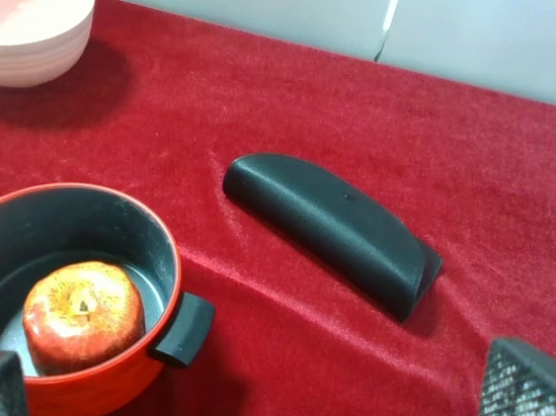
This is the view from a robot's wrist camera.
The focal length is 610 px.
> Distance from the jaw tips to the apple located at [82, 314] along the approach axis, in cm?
about 20.6 cm
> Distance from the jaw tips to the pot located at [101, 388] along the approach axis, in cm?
about 18.8 cm
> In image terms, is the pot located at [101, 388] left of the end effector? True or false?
true
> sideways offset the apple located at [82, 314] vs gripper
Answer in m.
left 0.088 m
